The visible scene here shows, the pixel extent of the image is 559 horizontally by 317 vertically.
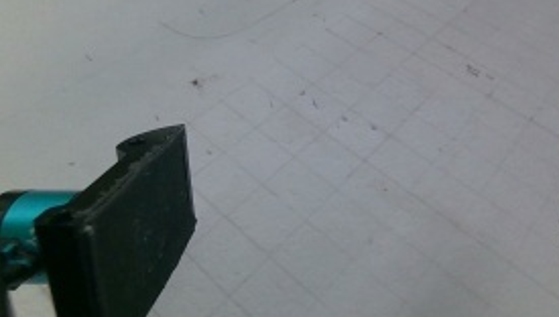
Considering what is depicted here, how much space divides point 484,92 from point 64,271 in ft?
0.688

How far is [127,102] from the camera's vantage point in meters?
0.212

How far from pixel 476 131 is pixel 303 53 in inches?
3.83

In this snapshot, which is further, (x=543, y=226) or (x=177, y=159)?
(x=543, y=226)

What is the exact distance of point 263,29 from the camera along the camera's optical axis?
9.67 inches

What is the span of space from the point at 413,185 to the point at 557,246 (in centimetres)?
6.2

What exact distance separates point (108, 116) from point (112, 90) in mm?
17

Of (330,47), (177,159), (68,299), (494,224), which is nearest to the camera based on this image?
(68,299)

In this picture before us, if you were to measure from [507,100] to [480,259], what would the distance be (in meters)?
0.094

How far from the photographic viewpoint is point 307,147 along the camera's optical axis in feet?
0.645

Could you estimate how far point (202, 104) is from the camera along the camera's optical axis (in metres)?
0.211

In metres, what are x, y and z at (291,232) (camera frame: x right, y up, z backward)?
(0.005, -0.028, -0.172)

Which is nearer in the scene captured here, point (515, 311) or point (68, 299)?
point (68, 299)

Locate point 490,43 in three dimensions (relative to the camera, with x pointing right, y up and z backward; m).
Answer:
(0.124, 0.067, -0.242)

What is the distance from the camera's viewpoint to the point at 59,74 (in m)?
0.223

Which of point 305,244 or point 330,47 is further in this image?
point 330,47

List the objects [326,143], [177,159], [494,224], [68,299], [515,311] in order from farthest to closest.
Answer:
[326,143], [494,224], [515,311], [177,159], [68,299]

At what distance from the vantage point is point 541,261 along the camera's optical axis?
163mm

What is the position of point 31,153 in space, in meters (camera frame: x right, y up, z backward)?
(-0.101, 0.003, -0.195)

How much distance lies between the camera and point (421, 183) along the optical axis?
0.185 m

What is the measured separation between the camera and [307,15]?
254 millimetres

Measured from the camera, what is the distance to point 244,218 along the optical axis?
0.176 meters

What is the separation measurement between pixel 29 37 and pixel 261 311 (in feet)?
0.613
